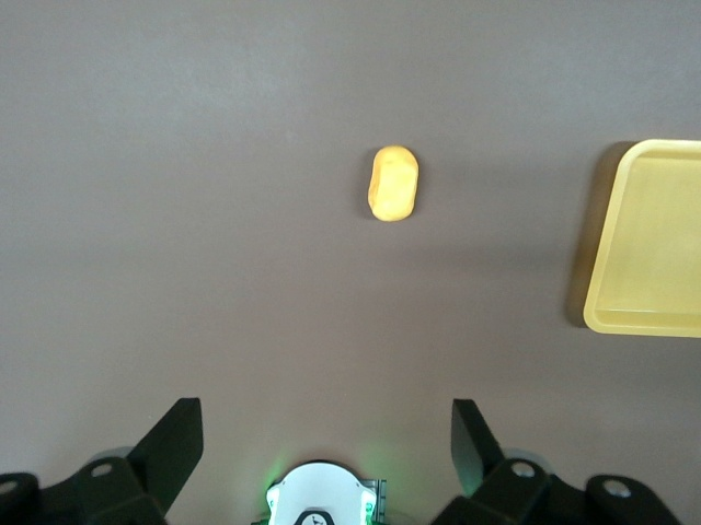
<question>what is distance of the tray seen at [648, 235] to the camera
Tell me briefly.</question>
<answer>It's about 54.7 cm away.</answer>
<question>Give the 3D distance separating the point at [503, 378] and the tray seen at [648, 235]. Tell me briefly.</question>
<answer>Around 27.5 cm.</answer>
<question>Tell me how far into the scene the point at [21, 480] sits, measured from the camera. Tell me briefly.</question>
<answer>10.3 cm.</answer>
<question>Please tell me the depth of the point at [503, 378] as seen from the camera. Tell me briefly.</question>
<answer>About 62.9 cm.</answer>
<question>Which one's nearer, the point at [78, 171] or the point at [323, 400]? Tell me briefly.</question>
<answer>The point at [78, 171], I think.</answer>
<question>How much farther from the viewer is the point at [211, 442] than the point at [645, 251]? Tell me briefly.</question>
<answer>My estimate is 13.6 cm.</answer>
<question>Say the depth of the point at [394, 247]. Tell me briefly.</question>
<answer>57.7 cm.</answer>
